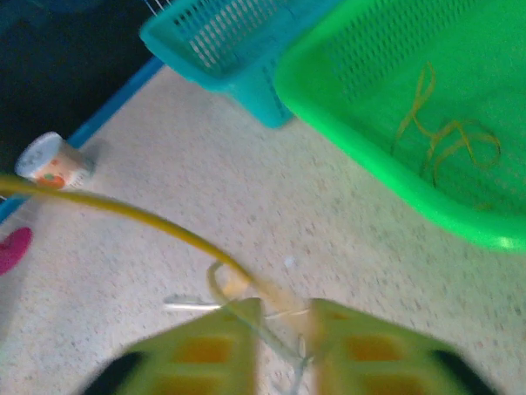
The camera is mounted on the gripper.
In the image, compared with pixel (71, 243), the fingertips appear lower.
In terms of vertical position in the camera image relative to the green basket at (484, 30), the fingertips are further down.
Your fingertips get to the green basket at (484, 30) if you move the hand 8.2 inches right, 2.5 inches up and 12.4 inches forward.
